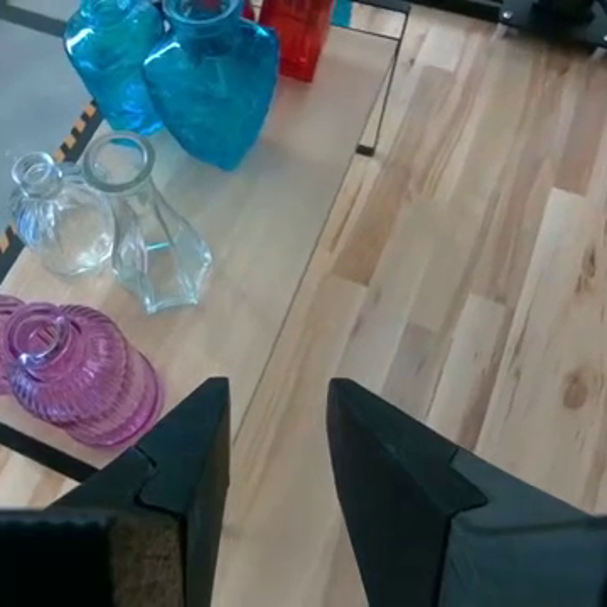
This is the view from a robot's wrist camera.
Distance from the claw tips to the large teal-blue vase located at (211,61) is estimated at 277mm.
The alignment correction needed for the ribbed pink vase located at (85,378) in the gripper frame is 81mm left and 62mm down.
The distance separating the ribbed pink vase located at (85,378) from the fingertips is 167mm.
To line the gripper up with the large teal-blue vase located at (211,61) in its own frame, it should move 26mm left and 83mm up.
